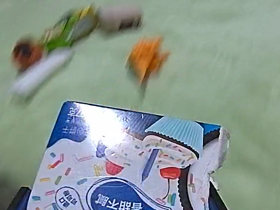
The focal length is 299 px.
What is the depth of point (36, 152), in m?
0.320
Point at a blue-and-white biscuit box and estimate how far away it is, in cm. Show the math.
Pixel: (129, 178)
Opposite edges: (41, 162), (210, 192)
Size in pixels = √((210 − 41)² + (192 − 162)²) = 172 px
Physical size ≈ 6.8 cm
Distance = focal length × physical size ÷ size in pixels = 299 × 6.8 ÷ 172 = 11.8 cm
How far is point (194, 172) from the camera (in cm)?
11.2
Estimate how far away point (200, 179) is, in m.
0.110
